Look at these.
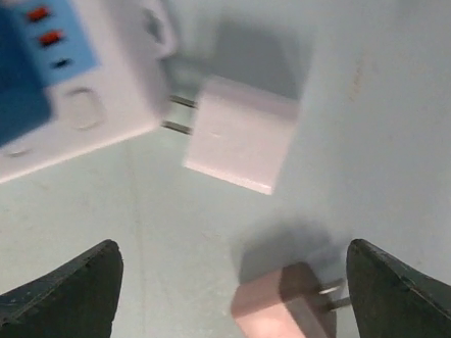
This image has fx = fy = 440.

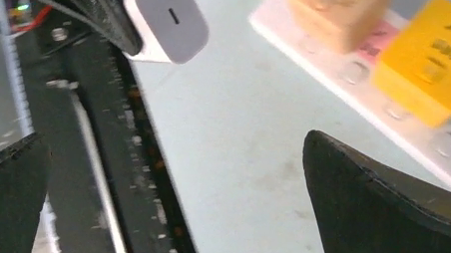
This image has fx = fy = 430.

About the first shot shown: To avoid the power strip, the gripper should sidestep right.
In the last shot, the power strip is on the right.
